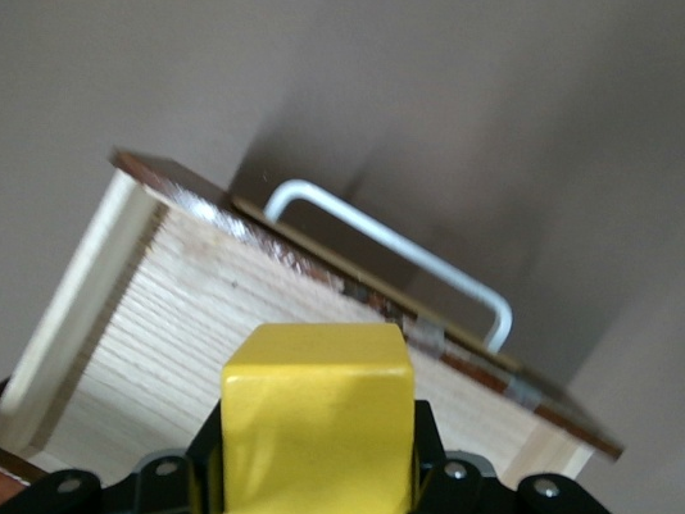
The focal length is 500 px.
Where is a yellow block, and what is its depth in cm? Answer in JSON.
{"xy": [318, 395], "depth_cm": 13.2}
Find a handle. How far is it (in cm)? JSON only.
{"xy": [293, 190], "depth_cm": 29.7}
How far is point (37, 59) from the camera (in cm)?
43.3
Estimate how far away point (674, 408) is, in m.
0.456
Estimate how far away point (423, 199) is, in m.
0.435
